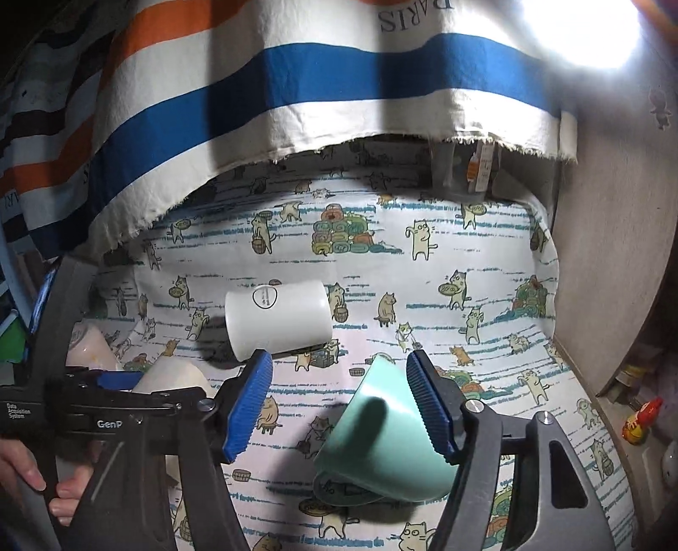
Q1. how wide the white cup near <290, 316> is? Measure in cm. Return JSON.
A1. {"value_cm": 7.4}

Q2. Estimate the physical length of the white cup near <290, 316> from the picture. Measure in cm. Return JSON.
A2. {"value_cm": 11.0}

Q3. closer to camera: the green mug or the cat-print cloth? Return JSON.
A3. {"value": "green mug"}

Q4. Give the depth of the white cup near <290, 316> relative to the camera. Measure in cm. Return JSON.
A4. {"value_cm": 26.2}

